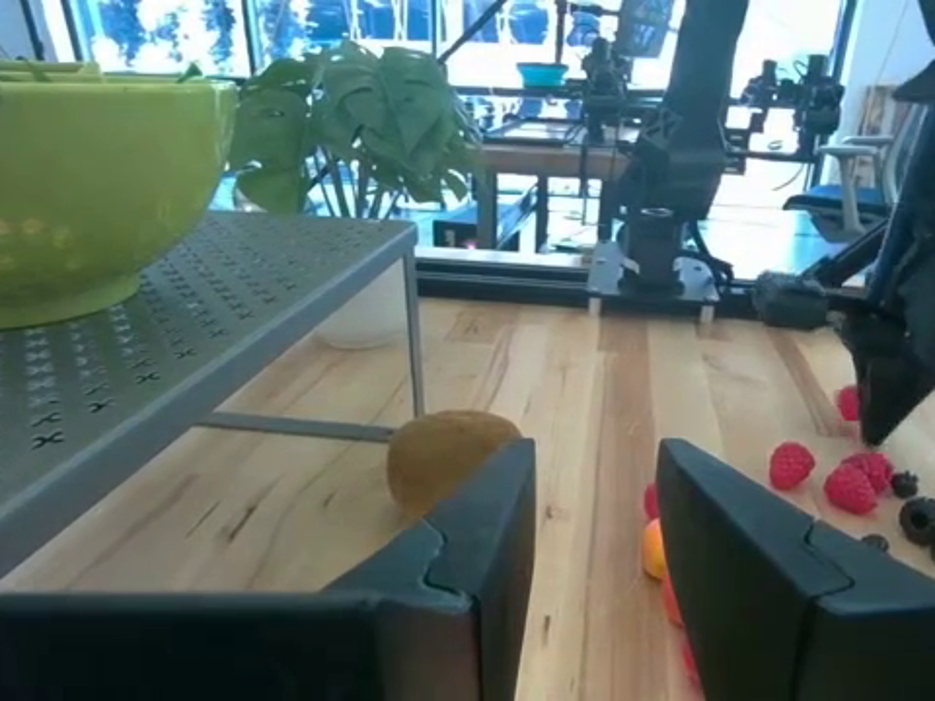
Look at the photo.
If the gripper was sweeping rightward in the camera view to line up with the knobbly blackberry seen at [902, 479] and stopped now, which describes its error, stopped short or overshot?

stopped short

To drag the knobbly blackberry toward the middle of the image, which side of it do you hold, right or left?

left

